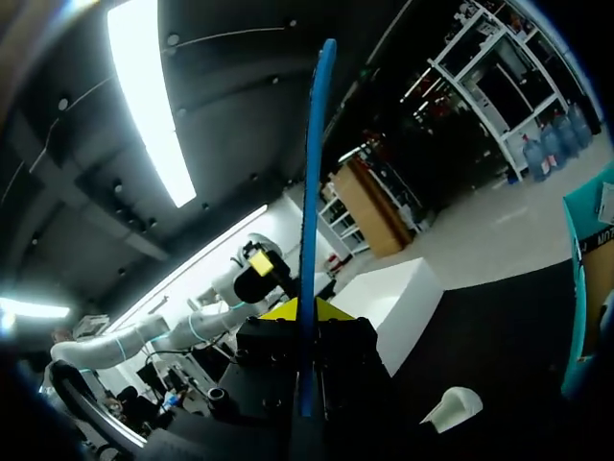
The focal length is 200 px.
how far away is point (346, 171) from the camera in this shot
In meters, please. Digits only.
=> 3.382
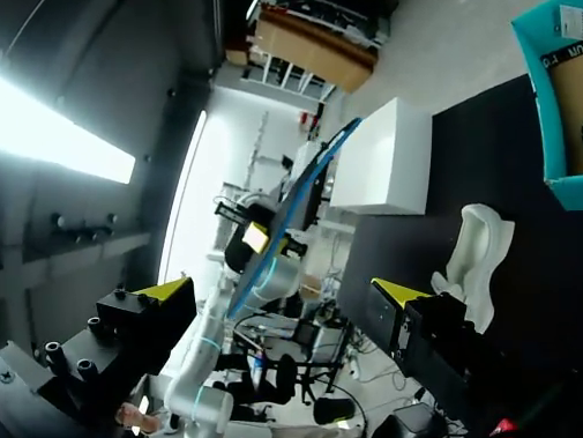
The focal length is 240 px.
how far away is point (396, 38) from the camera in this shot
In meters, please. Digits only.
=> 2.238
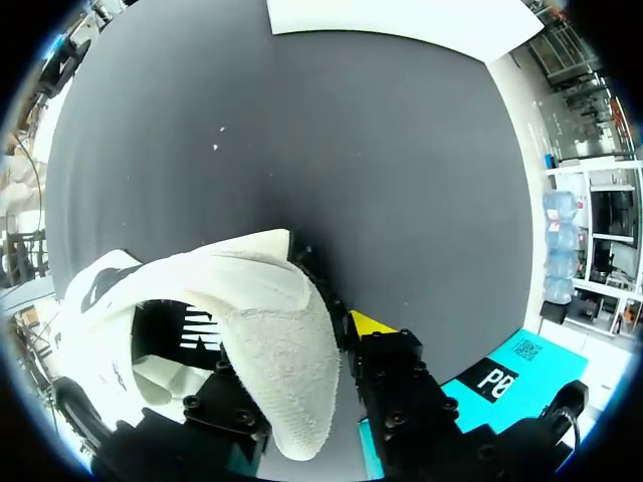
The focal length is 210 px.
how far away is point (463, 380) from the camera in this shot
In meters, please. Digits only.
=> 0.171
